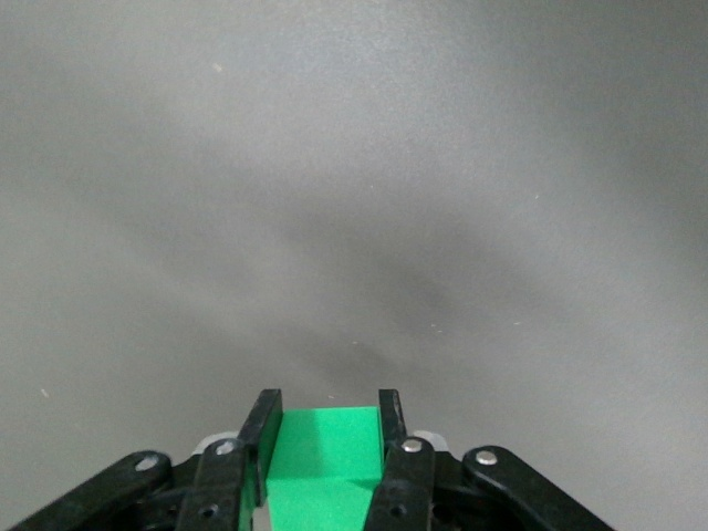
Tell which is farther away: the green cube at pixel (323, 448) or the surface at (617, 50). Answer in a sentence.

Out of the green cube at pixel (323, 448) and the surface at (617, 50), the one further from the camera is the surface at (617, 50).

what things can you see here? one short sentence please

there's a black gripper and a green block against a plain grey surface.

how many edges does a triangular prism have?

nine edges

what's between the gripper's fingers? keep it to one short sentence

a green block is between the two black fingers.

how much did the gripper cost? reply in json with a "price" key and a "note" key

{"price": null, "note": "can't tell the price from a photo"}

What is the true 3D distance from the green cube at pixel (323, 448) to the surface at (534, 321)? Answer in a sentence.

The surface at (534, 321) lies at a distance from the green cube at pixel (323, 448) of about 18.4 cm.

